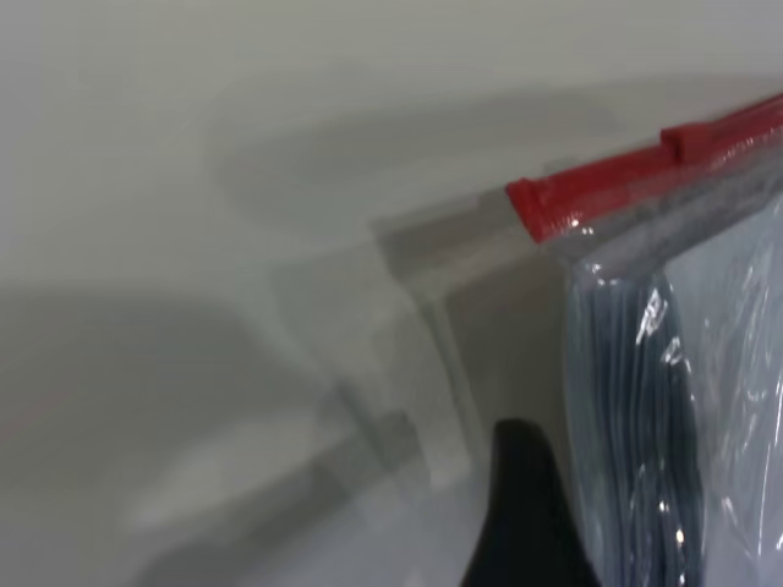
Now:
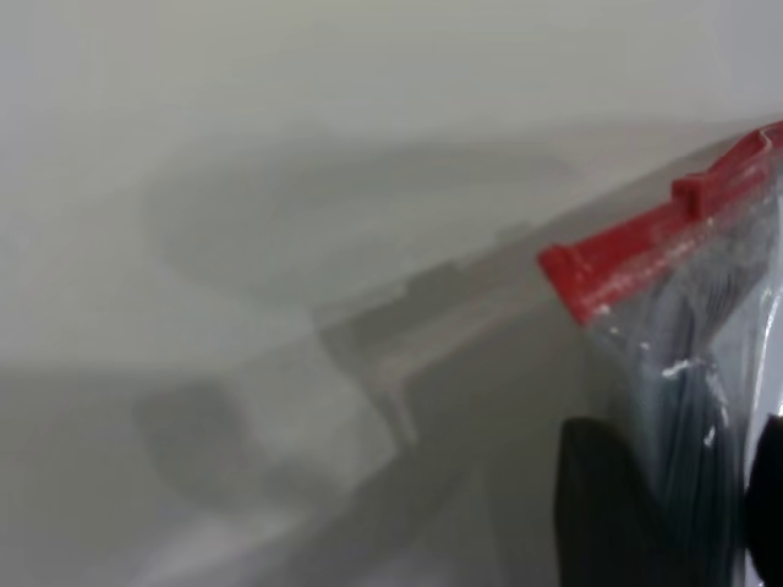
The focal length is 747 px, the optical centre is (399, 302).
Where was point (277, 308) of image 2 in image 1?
[358, 244]
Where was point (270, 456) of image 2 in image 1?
[350, 371]
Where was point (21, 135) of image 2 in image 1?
[149, 83]
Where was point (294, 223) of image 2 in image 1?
[374, 168]
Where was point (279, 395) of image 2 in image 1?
[358, 319]
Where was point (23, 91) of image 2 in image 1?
[150, 44]
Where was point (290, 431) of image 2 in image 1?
[367, 350]
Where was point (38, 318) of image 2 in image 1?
[164, 242]
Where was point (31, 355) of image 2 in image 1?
[158, 273]
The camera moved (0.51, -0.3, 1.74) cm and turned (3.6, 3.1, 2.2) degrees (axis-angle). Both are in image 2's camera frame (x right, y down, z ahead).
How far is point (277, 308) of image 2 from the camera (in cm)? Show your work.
Match in image 1: (358, 244)
Lens distortion: small
Without the rotation = (358, 244) rotated by (-3.6, -3.1, -2.2) degrees = (316, 293)
Parallax in x = 316 − 277 = 39 px
Pixels from centre = 316 − 399 = -83 px
Depth = (focal length × move right − pixels from centre × move ahead) / parallax = (747 × 0.51 − (-83) × 1.74) / 39 = (380.97 − (-144.42)) / 39 = 525.39 / 39 = 13.5 cm
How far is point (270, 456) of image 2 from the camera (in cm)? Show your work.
Match in image 1: (350, 371)
Lens distortion: small
Without the rotation = (350, 371) rotated by (-3.6, -3.1, -2.2) degrees = (312, 422)
Parallax in x = 312 − 270 = 42 px
Pixels from centre = 312 − 399 = -87 px
Depth = (focal length × move right − pixels from centre × move ahead) / parallax = (747 × 0.51 − (-87) × 1.74) / 42 = (380.97 − (-151.38)) / 42 = 532.35 / 42 = 12.7 cm
